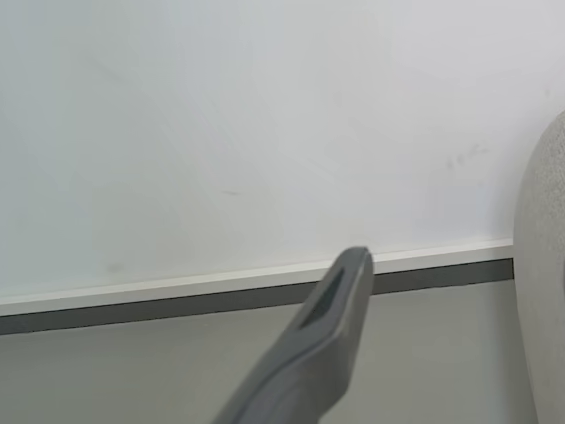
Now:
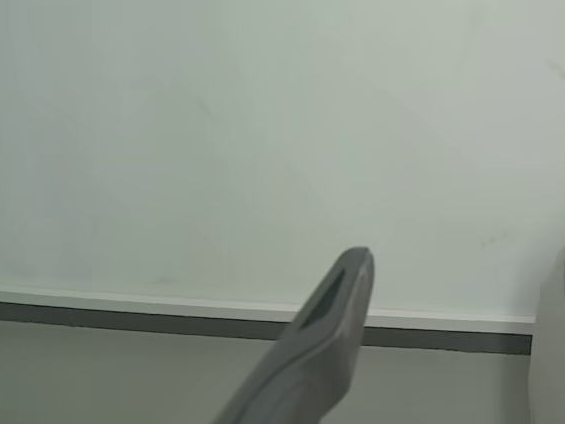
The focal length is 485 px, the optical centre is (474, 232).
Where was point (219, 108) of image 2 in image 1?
[105, 56]
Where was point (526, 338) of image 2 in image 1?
[508, 262]
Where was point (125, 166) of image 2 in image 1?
[22, 147]
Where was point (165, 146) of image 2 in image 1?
[58, 114]
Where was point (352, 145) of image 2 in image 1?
[272, 73]
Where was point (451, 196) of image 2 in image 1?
[401, 115]
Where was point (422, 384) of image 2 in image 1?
[411, 328]
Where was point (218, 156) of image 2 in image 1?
[121, 115]
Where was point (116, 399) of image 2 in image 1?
[86, 402]
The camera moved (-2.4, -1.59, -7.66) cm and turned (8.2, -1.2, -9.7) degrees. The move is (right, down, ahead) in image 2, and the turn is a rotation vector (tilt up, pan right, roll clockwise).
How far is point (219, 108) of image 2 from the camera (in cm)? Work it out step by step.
Same point in image 1: (105, 56)
Lens distortion: too large to triangulate
Estimated depth ≈ 59.1 cm
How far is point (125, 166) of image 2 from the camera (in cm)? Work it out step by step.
Same point in image 1: (22, 147)
Lens distortion: too large to triangulate
Estimated depth ≈ 63.5 cm
